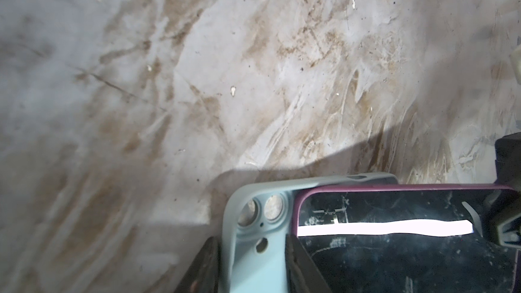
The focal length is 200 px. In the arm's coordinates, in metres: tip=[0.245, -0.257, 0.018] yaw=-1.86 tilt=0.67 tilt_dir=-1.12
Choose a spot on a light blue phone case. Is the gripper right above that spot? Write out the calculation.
Light blue phone case: pixel (258, 274)
Spot straight below the gripper: (240, 240)
Gap right in the image ≈ 0.010 m
Gap up in the image ≈ -0.020 m
Image right, in the arm's axes = (cos(yaw), sin(yaw)) = (cos(-1.86), sin(-1.86)) = (-0.285, -0.958)
Image up, in the arm's axes = (-sin(yaw), cos(yaw)) = (0.958, -0.285)
Move = gap right × image right + gap up × image up = 0.010 × (-0.285, -0.958) + (-0.020) × (0.958, -0.285) = (-0.022, -0.004) m
Target = tip + move = (0.245, -0.257) + (-0.022, -0.004) = (0.223, -0.261) m
Distance to move = √((-0.022)² + (-0.004)²) = 0.022 m
Lined up (within 0.02 m)? 0.022 ≥ 0.02, so no
